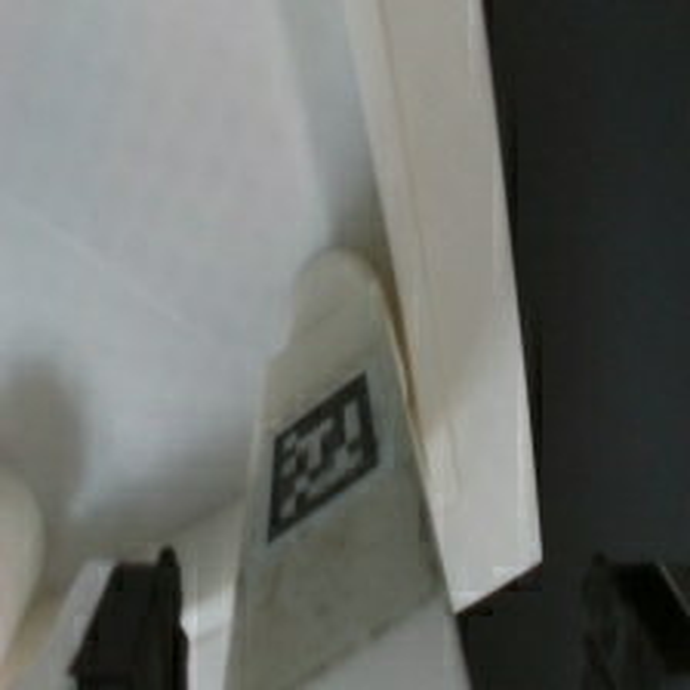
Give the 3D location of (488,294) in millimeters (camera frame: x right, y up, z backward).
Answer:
(34, 6, -120)

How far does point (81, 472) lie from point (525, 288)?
0.462 ft

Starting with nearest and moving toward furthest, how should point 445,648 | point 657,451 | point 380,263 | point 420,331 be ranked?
1. point 445,648
2. point 420,331
3. point 380,263
4. point 657,451

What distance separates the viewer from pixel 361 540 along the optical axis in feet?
0.237

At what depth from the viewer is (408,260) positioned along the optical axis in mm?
117

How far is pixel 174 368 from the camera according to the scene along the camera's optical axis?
0.477ft

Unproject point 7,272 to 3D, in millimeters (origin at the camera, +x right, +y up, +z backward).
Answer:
(-95, 10, -136)

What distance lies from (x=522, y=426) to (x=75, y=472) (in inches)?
5.21

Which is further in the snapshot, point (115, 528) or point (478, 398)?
point (115, 528)

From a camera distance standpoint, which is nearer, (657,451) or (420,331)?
(420,331)

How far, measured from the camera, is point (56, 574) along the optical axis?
15.8 cm

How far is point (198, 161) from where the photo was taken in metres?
0.133

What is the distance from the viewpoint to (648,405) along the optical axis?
0.537ft

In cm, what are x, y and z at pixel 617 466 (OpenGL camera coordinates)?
(9.2, -2.5, -16.8)

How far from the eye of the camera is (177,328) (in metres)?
0.143

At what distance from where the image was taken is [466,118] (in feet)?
0.361

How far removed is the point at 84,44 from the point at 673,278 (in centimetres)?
17.5

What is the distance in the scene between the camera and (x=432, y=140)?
0.111 meters

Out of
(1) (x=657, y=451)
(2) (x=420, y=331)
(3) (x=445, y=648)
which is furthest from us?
(1) (x=657, y=451)

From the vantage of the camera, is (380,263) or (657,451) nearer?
(380,263)

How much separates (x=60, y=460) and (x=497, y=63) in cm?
14.5

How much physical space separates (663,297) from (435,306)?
86 mm

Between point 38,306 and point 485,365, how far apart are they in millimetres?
124
